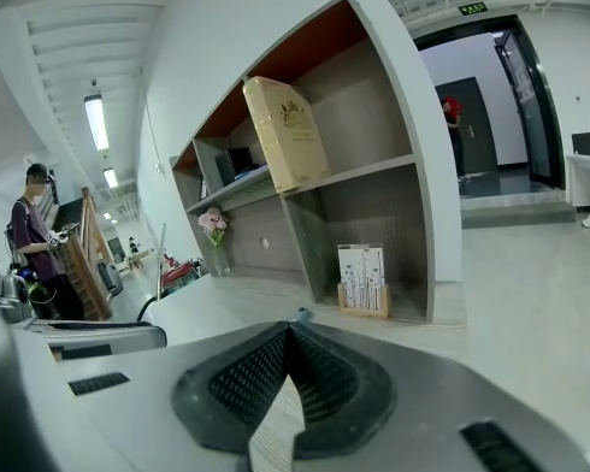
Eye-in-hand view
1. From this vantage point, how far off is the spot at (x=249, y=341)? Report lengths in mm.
About 83 millimetres
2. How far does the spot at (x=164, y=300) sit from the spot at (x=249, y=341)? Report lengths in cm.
About 86.0 centimetres
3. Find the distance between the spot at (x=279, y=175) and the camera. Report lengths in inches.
About 12.7 inches
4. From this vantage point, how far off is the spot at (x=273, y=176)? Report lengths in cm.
About 33.1 centimetres
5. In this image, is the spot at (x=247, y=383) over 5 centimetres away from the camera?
Yes
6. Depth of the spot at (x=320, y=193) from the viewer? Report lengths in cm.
About 46.0 centimetres
